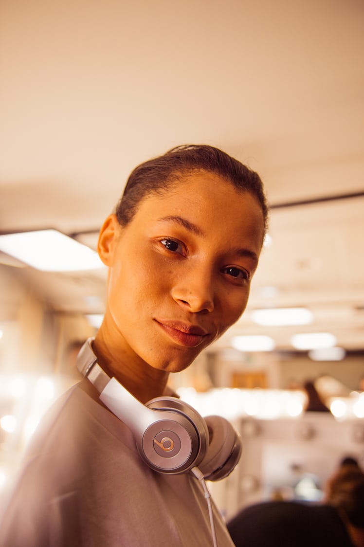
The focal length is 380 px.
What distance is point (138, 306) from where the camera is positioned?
0.42 meters

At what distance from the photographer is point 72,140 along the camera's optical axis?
3.54 feet

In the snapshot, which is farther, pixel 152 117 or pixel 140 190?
pixel 152 117

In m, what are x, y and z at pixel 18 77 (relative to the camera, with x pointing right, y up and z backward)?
(-0.45, 0.54, -1.03)

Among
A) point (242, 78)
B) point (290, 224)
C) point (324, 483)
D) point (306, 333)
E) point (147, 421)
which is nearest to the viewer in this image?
point (147, 421)

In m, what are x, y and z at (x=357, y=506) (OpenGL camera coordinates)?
(0.81, -1.07, -1.73)

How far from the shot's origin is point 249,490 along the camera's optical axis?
2.91m

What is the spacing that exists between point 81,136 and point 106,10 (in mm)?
354

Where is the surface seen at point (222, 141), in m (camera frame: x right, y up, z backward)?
(0.15, 0.49, -1.41)

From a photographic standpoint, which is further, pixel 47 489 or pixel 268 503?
pixel 268 503

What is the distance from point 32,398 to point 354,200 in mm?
1920

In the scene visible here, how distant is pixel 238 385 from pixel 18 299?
8.21m

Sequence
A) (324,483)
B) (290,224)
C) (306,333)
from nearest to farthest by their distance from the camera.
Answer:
(290,224)
(324,483)
(306,333)

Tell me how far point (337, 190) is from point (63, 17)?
1.43 m

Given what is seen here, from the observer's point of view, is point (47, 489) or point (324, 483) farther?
point (324, 483)

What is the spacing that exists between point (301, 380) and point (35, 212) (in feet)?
26.3

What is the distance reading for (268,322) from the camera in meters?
4.81

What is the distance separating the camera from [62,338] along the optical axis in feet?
1.54

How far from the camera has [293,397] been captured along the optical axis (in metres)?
5.27

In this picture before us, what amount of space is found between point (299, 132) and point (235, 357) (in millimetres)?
6921

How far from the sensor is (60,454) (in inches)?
12.1

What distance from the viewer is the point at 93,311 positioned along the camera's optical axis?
0.54 m

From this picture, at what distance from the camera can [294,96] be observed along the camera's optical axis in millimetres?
1236
